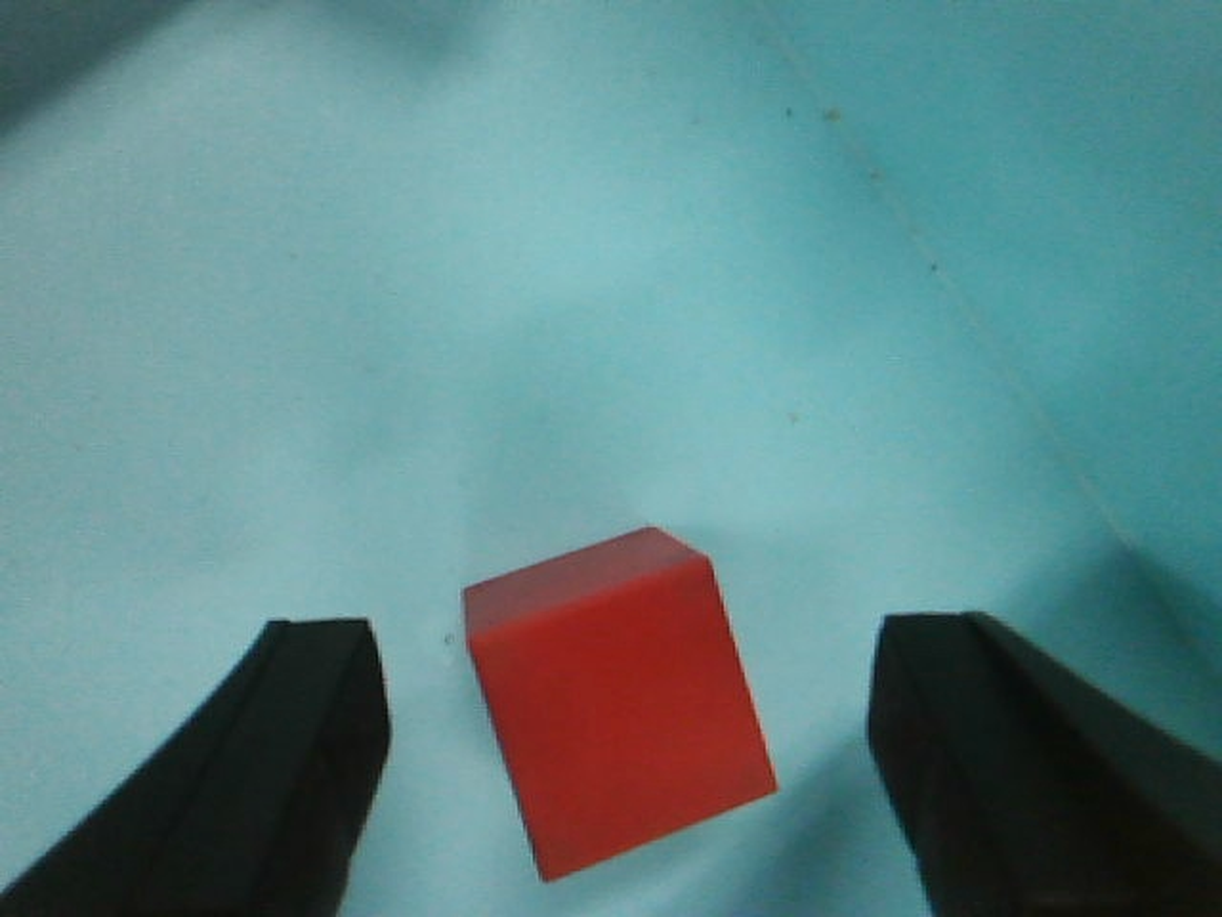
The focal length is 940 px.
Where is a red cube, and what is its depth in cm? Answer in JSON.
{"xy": [604, 654], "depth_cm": 13.5}
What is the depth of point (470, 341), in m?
0.167
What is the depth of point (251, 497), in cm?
15.9
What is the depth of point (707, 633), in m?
0.139
